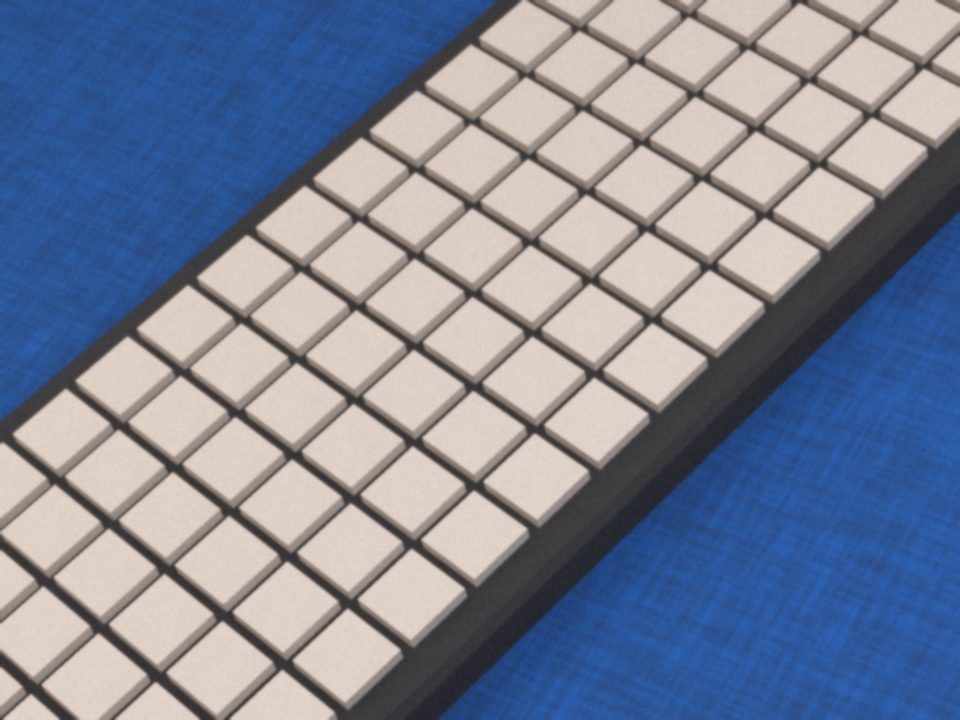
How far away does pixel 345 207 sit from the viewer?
623mm

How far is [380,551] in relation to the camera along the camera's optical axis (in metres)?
0.556

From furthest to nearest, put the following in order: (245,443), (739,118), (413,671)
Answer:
(739,118), (245,443), (413,671)

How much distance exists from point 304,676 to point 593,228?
128mm

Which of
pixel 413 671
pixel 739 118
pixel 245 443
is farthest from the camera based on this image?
pixel 739 118

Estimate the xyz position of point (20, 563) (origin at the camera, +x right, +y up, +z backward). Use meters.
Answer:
(-0.100, -0.044, -0.574)

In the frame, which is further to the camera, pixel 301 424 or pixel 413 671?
pixel 301 424

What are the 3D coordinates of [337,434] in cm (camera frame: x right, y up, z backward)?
(-3.1, -1.6, -57.8)

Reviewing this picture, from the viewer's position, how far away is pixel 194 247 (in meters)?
0.643

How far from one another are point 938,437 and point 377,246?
13.6cm

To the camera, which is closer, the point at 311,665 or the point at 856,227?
the point at 311,665

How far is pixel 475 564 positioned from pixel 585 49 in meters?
0.149

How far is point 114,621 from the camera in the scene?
1.827ft

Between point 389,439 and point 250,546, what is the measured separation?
1.53 inches

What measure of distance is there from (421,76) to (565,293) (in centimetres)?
8.4

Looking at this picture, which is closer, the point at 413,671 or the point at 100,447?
the point at 413,671

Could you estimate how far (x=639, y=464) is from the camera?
56.3cm

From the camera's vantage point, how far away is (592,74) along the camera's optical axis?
63.2 cm

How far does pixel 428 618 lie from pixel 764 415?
93mm

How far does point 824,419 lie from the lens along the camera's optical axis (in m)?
0.579

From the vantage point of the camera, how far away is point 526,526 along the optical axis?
0.558 metres

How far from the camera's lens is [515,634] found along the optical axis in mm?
552

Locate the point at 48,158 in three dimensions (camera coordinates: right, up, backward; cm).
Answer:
(-11.0, 5.1, -67.0)
